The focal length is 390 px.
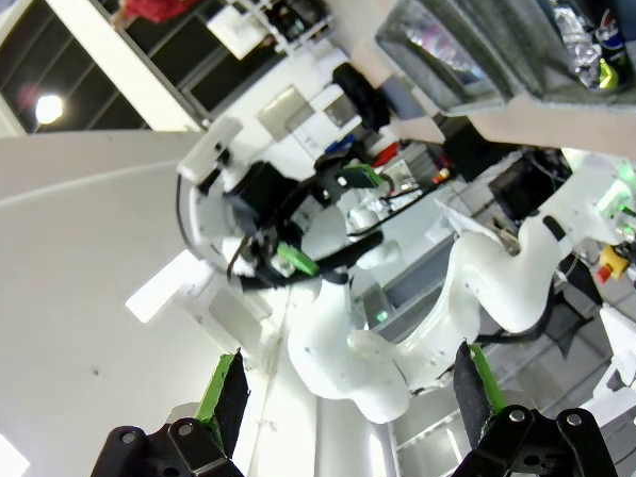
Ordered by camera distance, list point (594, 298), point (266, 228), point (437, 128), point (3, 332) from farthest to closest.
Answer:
1. point (594, 298)
2. point (437, 128)
3. point (3, 332)
4. point (266, 228)

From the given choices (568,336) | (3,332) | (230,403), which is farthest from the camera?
(568,336)

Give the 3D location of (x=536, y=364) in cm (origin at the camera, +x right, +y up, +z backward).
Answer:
(178.6, -101.2, -272.8)

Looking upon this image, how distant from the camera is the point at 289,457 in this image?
7.300 ft

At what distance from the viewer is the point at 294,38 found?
4.396m

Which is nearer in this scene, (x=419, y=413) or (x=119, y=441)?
(x=119, y=441)

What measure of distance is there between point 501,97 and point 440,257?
497.3 cm

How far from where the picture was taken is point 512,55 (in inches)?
14.73

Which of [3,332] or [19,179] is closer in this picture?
[3,332]

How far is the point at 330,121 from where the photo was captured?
18.471 ft

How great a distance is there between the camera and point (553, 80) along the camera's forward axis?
370 mm

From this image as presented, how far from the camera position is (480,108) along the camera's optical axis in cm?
56.9

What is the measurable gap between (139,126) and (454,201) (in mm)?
4932

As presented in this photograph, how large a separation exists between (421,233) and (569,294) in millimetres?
1177

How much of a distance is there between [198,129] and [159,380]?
442.4 centimetres

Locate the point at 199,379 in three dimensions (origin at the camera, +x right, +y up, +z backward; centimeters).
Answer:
(-69.6, -82.4, -212.3)

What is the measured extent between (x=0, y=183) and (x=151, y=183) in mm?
1654

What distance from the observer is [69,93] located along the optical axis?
206.15 inches

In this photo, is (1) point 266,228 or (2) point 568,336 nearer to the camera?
(1) point 266,228

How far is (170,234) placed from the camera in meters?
2.985

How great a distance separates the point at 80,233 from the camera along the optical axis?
2058 mm

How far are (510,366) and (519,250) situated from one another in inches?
106.59

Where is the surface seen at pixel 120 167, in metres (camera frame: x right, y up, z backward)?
(-1.638, 0.603, -2.944)
